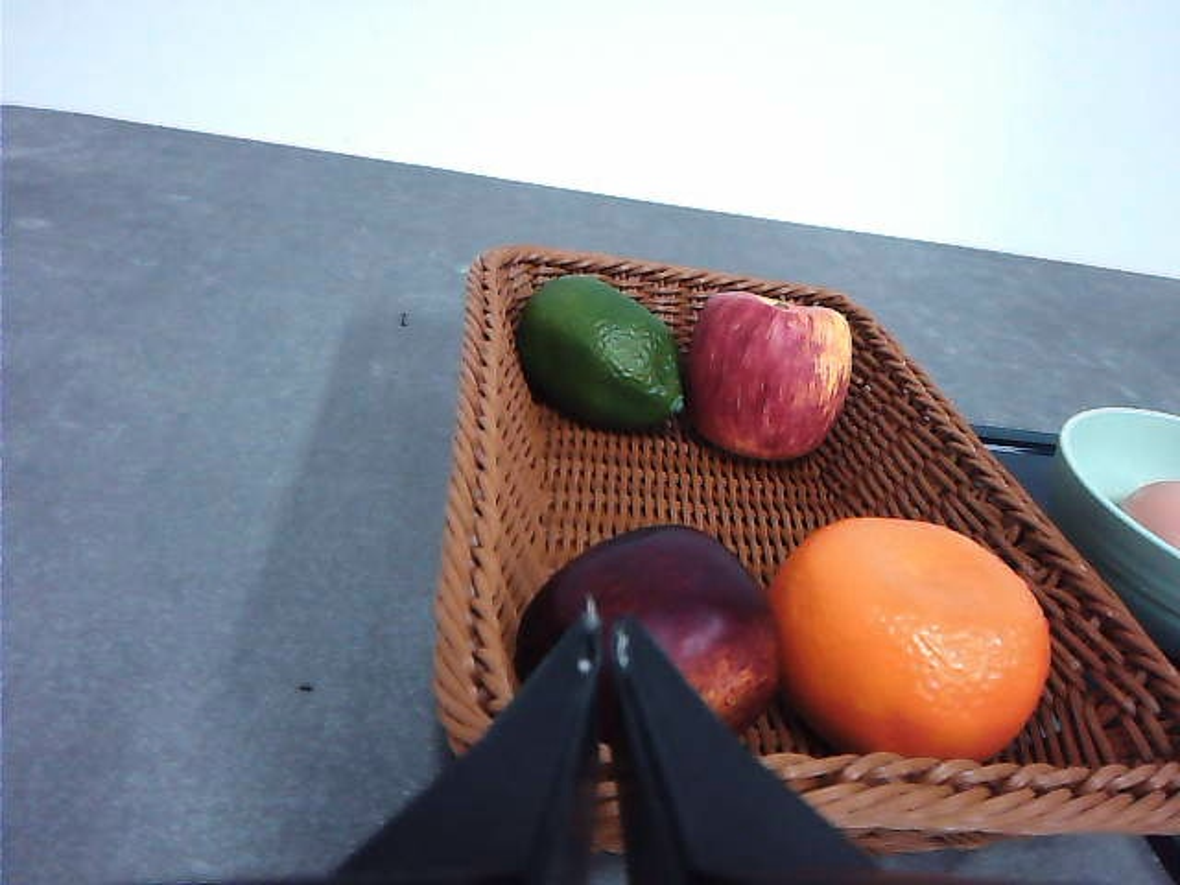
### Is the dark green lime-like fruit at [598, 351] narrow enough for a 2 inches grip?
No

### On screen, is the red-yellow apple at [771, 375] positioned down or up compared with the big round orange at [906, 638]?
Up

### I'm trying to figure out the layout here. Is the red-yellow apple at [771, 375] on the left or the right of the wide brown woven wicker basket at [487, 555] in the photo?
Right

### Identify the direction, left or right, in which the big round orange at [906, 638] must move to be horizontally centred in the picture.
Left

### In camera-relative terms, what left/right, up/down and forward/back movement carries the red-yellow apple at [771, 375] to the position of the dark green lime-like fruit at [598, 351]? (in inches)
Left 2.8 inches, up 0.4 inches, forward 0.4 inches

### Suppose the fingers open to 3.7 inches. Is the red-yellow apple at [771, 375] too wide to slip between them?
No

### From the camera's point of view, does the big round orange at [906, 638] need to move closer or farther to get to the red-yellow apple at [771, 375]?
Farther

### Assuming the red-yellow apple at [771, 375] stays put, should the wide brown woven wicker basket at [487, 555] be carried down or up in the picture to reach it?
Up

